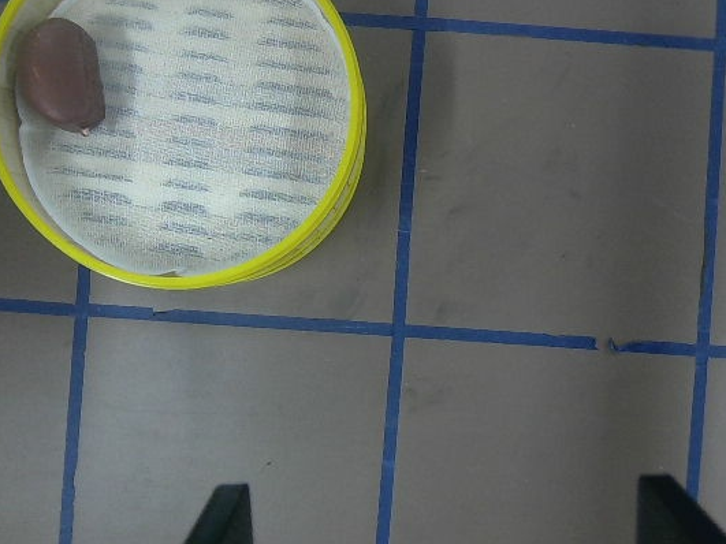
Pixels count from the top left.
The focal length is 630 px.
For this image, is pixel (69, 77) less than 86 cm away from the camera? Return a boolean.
true

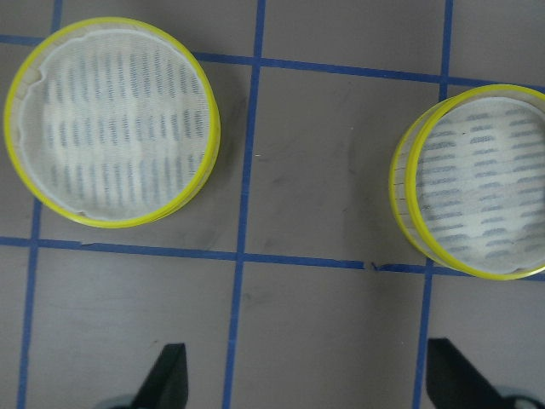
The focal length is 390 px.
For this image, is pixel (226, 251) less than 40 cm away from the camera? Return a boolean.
false

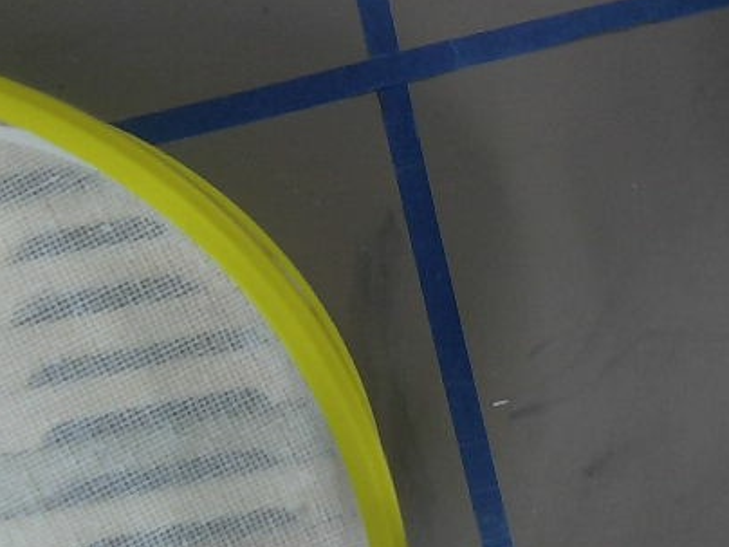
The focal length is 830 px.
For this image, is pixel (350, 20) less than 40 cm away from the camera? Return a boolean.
true

